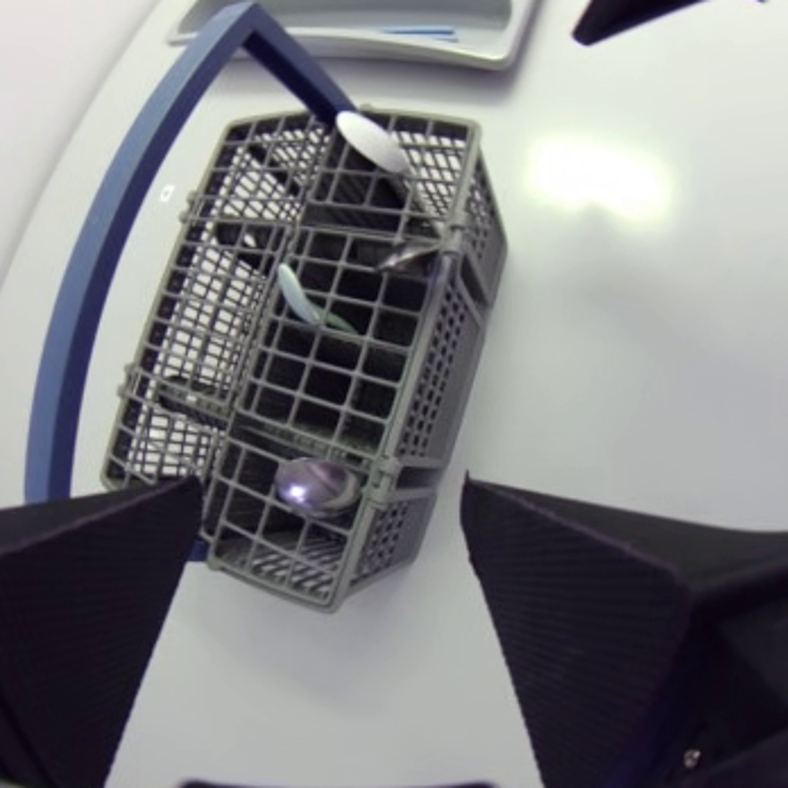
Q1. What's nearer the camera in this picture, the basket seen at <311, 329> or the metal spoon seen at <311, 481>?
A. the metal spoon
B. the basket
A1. A. the metal spoon

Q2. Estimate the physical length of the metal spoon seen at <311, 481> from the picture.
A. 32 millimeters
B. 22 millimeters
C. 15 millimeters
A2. A. 32 millimeters

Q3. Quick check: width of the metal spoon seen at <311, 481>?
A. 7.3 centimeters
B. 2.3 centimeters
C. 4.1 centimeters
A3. B. 2.3 centimeters

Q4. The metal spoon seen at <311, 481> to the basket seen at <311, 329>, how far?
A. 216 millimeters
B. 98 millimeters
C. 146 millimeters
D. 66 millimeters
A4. D. 66 millimeters

